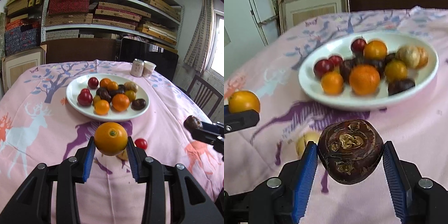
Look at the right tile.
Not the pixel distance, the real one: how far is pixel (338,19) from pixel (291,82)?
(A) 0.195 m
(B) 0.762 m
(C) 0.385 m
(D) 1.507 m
C
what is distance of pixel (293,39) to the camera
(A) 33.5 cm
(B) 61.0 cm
B
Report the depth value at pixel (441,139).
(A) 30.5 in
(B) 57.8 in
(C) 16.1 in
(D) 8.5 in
D
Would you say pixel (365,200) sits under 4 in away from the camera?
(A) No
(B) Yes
A
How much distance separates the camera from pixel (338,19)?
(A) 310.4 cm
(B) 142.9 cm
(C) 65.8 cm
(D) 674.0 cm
C
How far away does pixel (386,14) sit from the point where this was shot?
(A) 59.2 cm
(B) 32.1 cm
A
